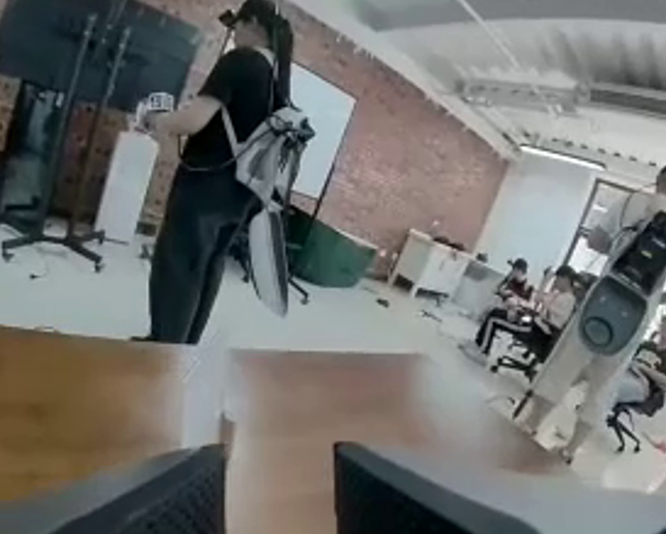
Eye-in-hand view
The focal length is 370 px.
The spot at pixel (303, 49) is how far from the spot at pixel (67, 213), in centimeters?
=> ~262.2 cm
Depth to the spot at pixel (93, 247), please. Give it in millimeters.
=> 2234 mm or so.
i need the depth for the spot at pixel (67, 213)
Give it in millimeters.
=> It's about 2396 mm away.
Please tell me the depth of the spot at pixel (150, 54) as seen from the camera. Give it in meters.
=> It's about 1.908 m away.
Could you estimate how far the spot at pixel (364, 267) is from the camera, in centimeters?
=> It's roughly 416.8 cm from the lens.
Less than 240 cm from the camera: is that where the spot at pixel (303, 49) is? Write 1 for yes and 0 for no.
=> 0
